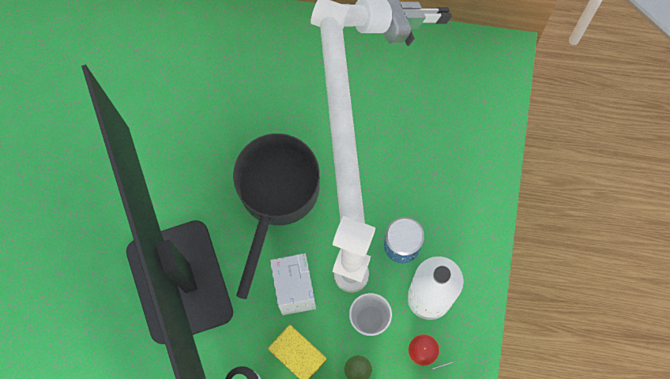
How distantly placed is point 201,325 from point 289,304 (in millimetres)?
225

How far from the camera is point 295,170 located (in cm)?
231.6

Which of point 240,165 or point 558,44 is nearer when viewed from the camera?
point 240,165

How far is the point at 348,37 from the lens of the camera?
238.4 cm

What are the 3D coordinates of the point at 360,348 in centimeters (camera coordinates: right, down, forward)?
(5.1, 31.4, 223.9)

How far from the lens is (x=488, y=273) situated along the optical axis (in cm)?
226.9

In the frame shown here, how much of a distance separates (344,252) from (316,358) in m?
0.33

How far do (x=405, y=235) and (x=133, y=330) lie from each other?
57.2cm

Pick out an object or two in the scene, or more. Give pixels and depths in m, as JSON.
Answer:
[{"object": "sponge", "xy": [297, 353], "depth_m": 2.201}, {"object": "box", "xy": [293, 284], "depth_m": 2.114}]

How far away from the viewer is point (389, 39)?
216.0cm

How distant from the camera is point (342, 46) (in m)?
2.06

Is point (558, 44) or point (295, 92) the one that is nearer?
point (295, 92)

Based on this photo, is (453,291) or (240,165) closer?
(453,291)

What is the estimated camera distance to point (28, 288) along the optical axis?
227.3 cm

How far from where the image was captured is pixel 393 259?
2257mm

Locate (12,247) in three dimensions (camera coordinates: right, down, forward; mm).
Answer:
(-651, 117, 2292)

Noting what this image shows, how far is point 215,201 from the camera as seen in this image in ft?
7.57

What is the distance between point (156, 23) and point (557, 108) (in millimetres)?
1209
